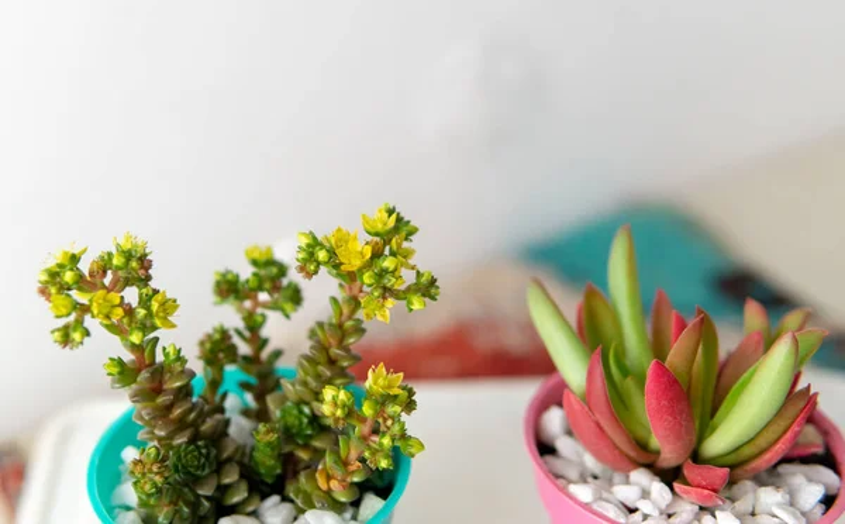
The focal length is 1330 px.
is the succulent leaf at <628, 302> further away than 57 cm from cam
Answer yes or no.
No.
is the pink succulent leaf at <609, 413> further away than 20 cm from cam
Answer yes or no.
Yes.
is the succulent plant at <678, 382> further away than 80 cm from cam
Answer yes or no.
No.
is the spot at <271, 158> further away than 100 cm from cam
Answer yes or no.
No.
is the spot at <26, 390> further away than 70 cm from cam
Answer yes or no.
No.
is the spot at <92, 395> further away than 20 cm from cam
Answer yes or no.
Yes.
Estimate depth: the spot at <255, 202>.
Around 41.5 cm.
